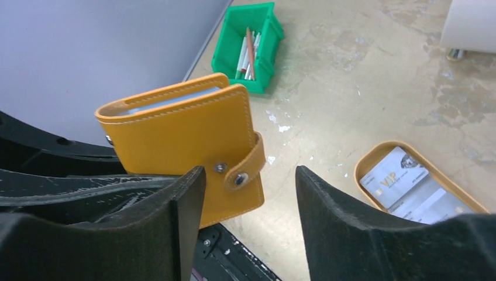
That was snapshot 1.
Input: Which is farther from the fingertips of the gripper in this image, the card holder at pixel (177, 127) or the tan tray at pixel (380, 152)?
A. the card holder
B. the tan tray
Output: B
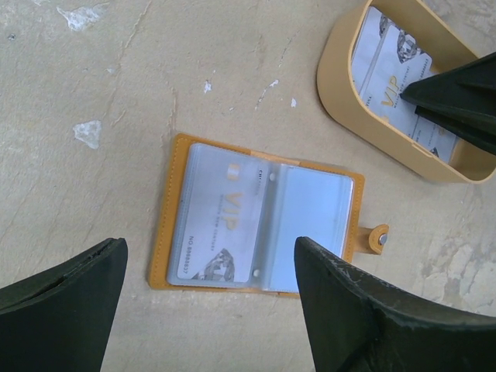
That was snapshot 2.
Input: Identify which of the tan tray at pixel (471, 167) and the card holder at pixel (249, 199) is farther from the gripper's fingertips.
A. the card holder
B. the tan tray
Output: B
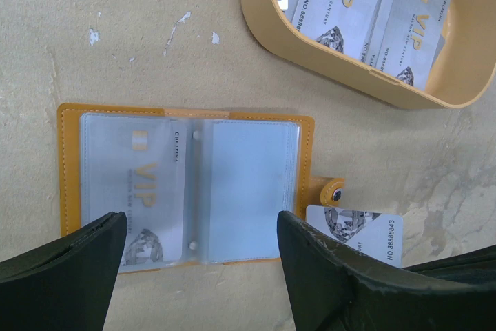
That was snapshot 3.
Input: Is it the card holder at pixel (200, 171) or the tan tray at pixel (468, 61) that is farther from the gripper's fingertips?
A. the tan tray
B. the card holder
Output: A
